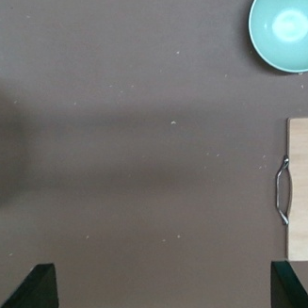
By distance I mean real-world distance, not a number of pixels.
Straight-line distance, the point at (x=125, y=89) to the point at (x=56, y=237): 28.7 cm.
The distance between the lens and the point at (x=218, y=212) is 60.0 cm.
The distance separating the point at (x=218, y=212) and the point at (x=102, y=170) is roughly 20.2 cm.
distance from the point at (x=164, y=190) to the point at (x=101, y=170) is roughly 10.9 cm
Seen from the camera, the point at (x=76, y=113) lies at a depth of 59.6 cm.
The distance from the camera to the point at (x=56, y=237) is 65.5 cm.
